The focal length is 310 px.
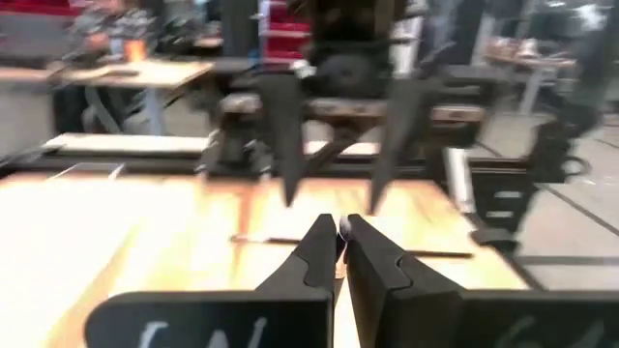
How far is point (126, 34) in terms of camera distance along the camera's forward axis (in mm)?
2241

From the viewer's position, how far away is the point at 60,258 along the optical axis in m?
0.347

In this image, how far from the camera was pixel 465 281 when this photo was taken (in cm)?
35.7

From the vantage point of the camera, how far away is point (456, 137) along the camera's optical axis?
0.204 meters

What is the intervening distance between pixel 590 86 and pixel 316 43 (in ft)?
1.950

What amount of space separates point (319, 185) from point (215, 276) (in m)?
0.253

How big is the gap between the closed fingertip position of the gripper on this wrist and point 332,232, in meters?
0.022

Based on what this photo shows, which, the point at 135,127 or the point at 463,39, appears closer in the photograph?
the point at 463,39

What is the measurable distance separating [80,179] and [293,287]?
578mm

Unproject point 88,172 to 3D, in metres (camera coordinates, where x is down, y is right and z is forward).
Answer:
(-0.007, -0.376, 0.523)

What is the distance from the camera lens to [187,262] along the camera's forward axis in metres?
0.356

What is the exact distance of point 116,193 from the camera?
0.475 metres

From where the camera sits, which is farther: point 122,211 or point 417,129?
point 122,211

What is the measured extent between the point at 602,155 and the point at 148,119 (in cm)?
419.3

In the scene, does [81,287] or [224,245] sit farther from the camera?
[224,245]

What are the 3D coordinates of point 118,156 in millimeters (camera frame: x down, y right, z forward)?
(-38, -349, 562)

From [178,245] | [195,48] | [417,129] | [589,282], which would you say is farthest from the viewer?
[195,48]

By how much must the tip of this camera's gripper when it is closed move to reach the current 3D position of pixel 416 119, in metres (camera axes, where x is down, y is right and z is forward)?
(-0.052, 0.050, 0.071)

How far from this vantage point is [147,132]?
2.003 meters

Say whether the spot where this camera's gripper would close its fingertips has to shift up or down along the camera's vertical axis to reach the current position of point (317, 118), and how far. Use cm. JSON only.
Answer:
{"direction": "up", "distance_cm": 5.8}

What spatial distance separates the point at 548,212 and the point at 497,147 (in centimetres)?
89.2

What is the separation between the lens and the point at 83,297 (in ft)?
0.996

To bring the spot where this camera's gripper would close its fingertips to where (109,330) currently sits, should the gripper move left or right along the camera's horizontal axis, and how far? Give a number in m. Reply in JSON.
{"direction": "left", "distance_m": 0.033}

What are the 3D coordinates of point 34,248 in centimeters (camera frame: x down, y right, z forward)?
(8.3, -32.0, 35.8)

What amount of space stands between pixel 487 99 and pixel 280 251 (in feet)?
0.922

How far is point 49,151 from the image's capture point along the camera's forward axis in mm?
560

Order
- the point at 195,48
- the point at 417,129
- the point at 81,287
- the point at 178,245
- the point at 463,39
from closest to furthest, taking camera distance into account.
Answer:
the point at 417,129, the point at 81,287, the point at 178,245, the point at 463,39, the point at 195,48
